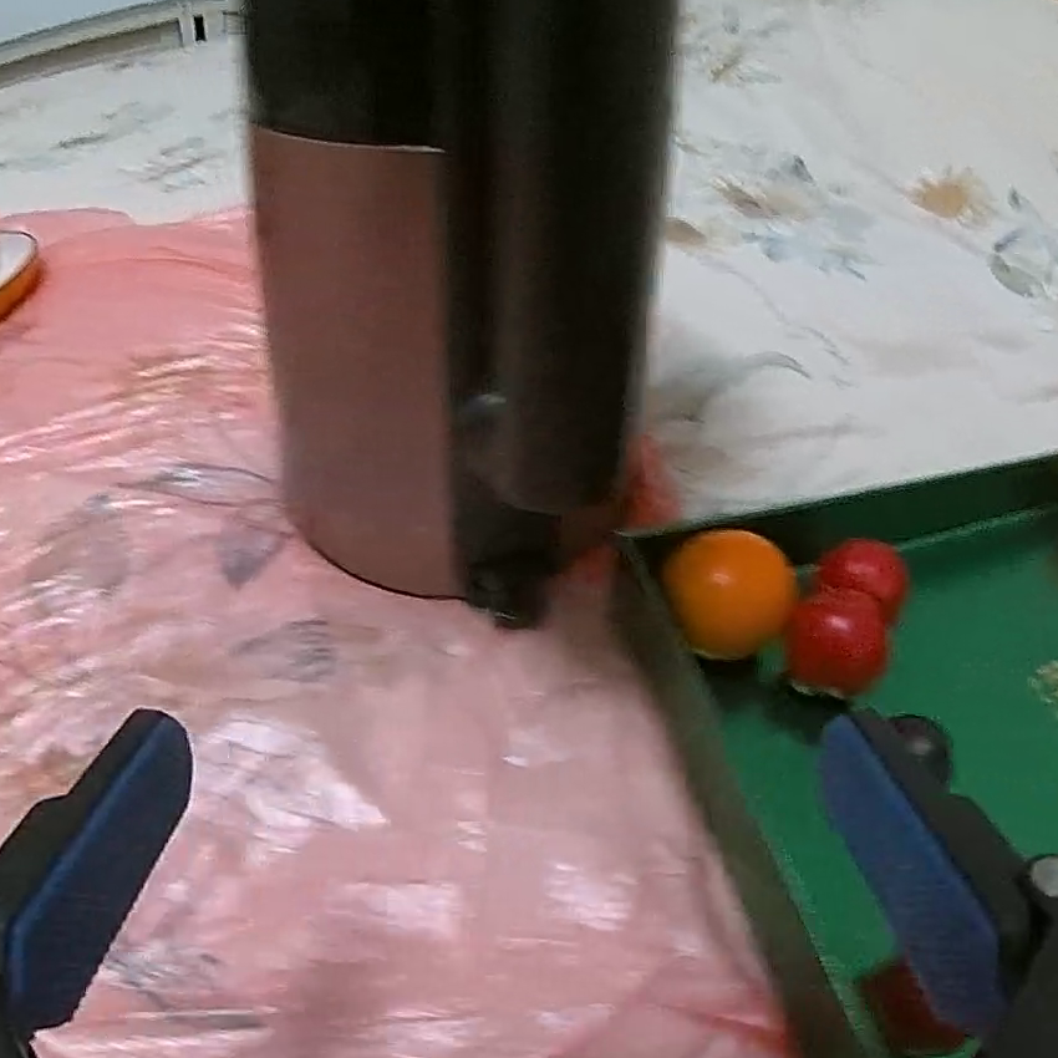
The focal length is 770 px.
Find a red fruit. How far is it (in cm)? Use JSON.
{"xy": [834, 644], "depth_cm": 20.2}
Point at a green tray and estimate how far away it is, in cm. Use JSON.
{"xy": [1041, 632], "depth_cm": 23.0}
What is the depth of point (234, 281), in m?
0.400
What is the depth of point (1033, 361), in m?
0.364
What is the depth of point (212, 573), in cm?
25.6
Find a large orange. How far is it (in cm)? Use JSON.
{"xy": [730, 581], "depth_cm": 21.0}
